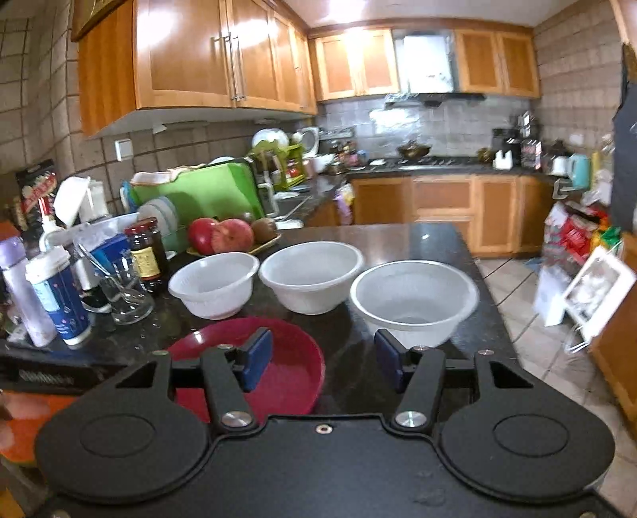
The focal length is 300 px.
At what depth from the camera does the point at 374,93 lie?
218.8 cm

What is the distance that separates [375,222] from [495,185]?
1.051 metres

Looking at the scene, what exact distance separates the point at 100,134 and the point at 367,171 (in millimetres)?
1935

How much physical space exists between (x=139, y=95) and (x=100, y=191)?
1.100 ft

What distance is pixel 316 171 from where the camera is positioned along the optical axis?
229.8 cm

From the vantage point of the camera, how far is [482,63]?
181.6 cm

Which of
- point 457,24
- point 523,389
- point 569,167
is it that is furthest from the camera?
point 457,24

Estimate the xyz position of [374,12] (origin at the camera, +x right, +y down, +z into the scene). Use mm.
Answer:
(370, -1965, 1711)

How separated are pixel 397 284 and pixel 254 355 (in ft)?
0.764

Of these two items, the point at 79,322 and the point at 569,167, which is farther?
the point at 569,167

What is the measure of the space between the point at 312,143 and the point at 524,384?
264.5 centimetres

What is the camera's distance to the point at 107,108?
2.043ft

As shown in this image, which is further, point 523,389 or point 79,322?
point 79,322

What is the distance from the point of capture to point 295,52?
1763mm

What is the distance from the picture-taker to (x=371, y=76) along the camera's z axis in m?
2.125

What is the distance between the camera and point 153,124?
942 mm

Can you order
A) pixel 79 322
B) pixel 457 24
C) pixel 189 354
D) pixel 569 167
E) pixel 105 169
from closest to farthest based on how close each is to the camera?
pixel 189 354 → pixel 79 322 → pixel 105 169 → pixel 569 167 → pixel 457 24

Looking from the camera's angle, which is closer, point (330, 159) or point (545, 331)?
point (545, 331)

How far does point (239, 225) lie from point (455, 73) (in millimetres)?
2406

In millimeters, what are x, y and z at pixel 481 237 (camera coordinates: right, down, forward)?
(1293, -208, 2258)

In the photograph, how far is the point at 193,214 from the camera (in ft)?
2.297

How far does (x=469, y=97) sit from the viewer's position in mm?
1922

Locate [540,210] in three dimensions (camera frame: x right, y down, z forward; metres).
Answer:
(1.776, -0.425, 1.990)
